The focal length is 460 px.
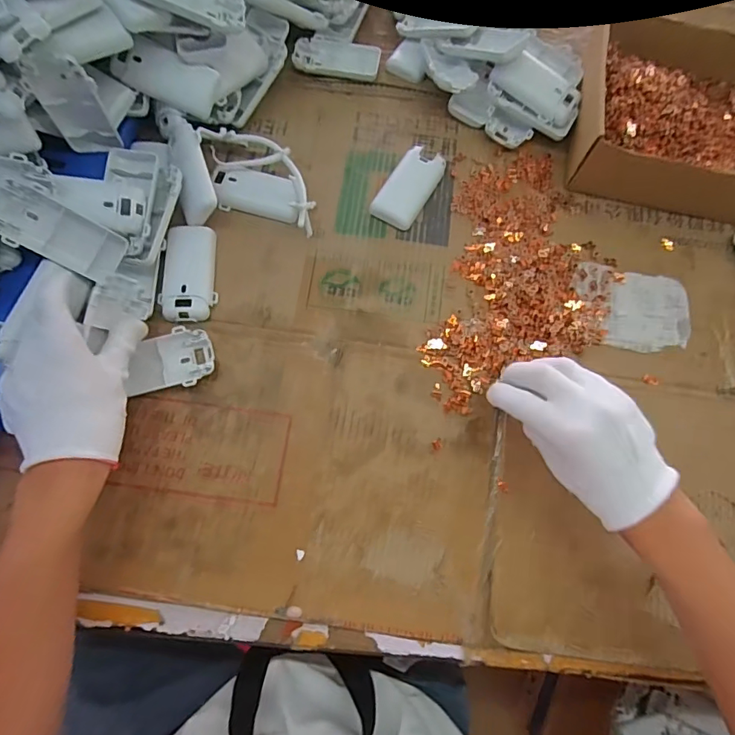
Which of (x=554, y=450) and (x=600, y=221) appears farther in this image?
(x=600, y=221)

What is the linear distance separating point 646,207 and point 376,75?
0.323 metres

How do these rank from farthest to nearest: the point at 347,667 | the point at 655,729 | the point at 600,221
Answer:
the point at 655,729, the point at 600,221, the point at 347,667

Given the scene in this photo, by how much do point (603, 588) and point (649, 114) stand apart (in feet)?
1.449

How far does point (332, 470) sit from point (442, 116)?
38.8cm

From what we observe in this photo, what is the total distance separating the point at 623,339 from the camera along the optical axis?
0.435 metres

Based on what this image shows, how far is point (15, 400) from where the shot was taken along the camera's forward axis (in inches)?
12.64

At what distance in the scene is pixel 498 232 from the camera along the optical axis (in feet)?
1.507

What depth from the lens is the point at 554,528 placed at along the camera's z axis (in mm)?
391

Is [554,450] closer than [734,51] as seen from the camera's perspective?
Yes

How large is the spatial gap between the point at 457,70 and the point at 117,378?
0.435m

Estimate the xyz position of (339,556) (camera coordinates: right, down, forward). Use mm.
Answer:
(-23, 155, 379)

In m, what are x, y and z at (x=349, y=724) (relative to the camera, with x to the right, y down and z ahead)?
(-0.016, 0.304, 0.395)

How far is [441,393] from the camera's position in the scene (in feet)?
1.356

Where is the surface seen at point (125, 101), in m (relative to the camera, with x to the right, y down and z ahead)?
(-0.222, -0.244, 0.426)

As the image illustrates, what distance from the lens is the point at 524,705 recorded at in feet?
2.212

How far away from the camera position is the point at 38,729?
0.283 m

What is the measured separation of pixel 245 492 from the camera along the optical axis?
1.275 ft

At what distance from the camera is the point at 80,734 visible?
432 mm

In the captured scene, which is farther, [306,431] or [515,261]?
[515,261]

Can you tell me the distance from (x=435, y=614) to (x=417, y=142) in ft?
1.468

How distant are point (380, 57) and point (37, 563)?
562mm

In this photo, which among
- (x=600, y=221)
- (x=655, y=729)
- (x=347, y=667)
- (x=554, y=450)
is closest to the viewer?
(x=554, y=450)
